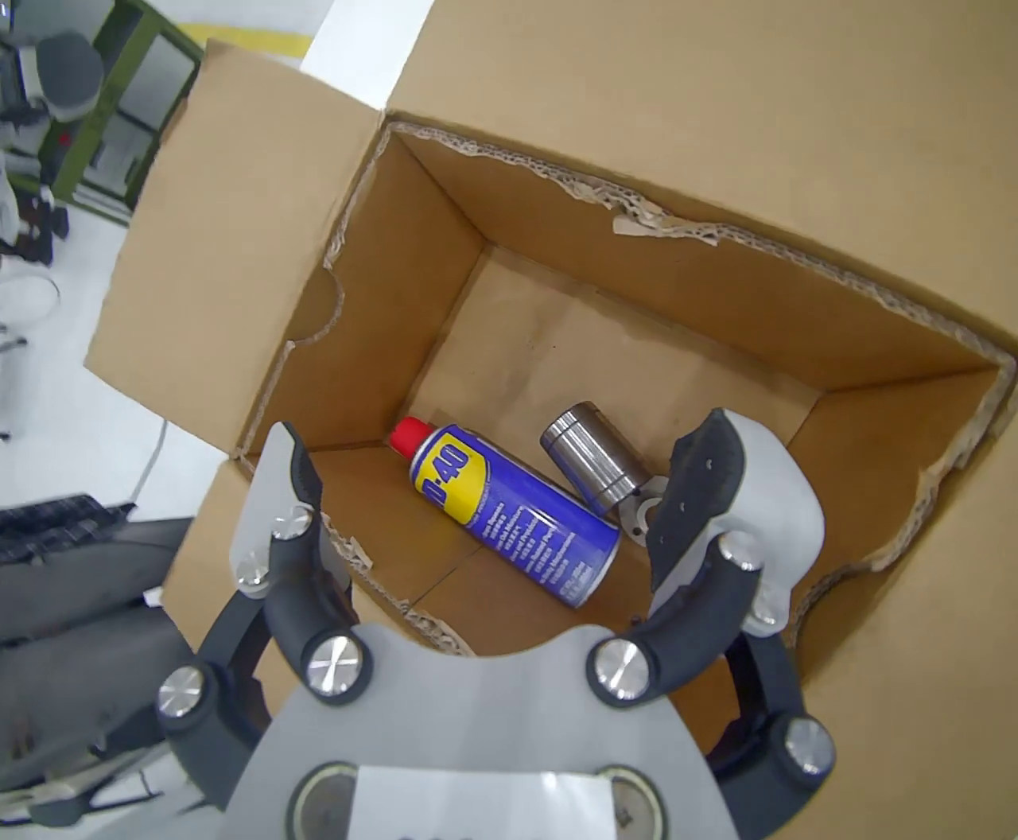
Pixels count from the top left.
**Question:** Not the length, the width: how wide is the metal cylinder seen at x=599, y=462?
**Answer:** approx. 4.7 centimeters

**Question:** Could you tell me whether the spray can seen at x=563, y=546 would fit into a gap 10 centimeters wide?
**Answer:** yes

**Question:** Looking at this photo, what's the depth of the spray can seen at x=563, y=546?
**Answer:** approx. 25.0 centimeters

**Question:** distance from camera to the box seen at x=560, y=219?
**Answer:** approx. 21.2 centimeters

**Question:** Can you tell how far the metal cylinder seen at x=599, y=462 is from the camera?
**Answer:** approx. 24.8 centimeters

